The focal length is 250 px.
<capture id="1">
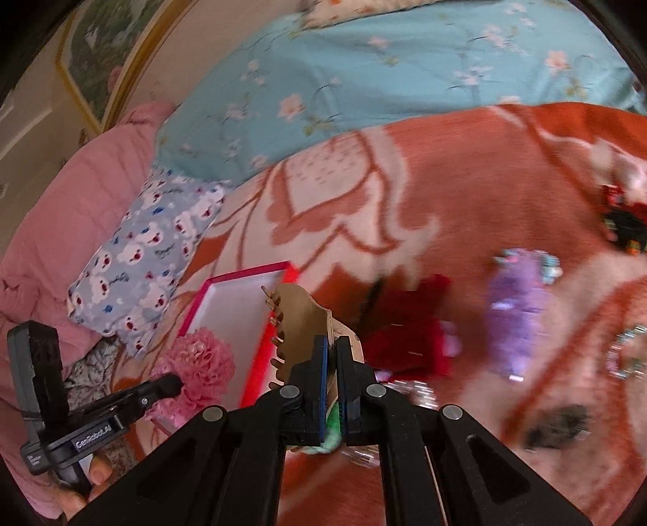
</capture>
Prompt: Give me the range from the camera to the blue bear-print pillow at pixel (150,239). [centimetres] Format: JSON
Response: {"result_cm": 50.9}

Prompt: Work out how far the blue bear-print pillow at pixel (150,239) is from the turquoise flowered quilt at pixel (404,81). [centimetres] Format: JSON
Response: {"result_cm": 67.0}

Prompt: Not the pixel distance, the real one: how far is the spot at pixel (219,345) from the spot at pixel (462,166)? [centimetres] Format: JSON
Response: {"result_cm": 38.6}

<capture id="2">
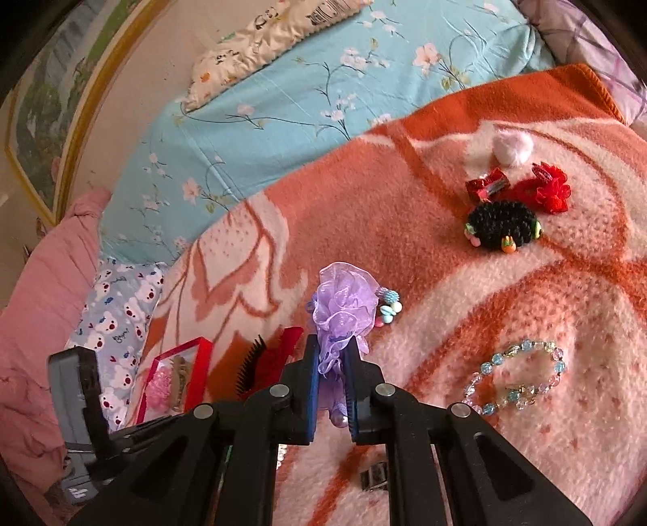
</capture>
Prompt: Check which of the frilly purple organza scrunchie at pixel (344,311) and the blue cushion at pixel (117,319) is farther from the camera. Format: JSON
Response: {"result": "blue cushion"}

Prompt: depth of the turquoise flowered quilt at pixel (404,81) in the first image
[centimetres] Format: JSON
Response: {"result_cm": 33.9}

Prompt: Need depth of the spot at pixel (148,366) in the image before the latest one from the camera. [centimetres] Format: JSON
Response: {"result_cm": 41.9}

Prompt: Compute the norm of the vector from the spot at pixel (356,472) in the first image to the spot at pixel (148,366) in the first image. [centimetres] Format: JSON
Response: {"result_cm": 49.5}

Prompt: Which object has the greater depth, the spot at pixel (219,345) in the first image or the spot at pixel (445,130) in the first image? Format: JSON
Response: {"result": "spot at pixel (445,130) in the first image"}

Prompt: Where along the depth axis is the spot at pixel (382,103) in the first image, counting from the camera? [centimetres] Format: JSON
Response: {"result_cm": 38.6}

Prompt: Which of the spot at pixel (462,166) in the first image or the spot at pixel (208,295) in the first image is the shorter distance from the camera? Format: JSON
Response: {"result": "spot at pixel (462,166) in the first image"}

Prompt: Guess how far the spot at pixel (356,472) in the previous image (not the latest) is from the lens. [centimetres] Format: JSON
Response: {"result_cm": 15.6}

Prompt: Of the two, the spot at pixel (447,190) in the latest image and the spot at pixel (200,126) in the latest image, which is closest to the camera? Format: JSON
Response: {"result": "spot at pixel (447,190) in the latest image"}

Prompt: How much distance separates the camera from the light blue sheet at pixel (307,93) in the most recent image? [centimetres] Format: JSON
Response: {"result_cm": 37.8}

